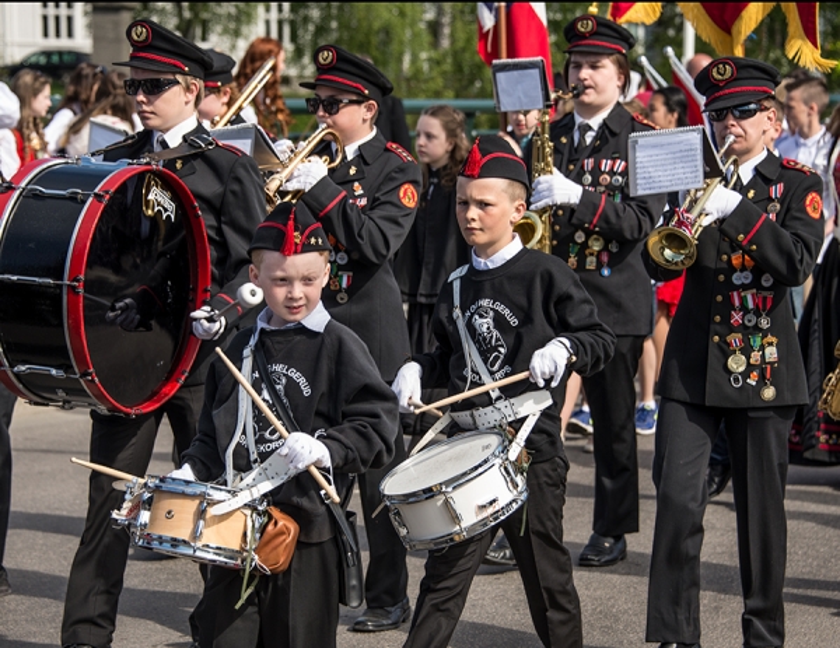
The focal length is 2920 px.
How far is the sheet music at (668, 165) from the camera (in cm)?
984.2
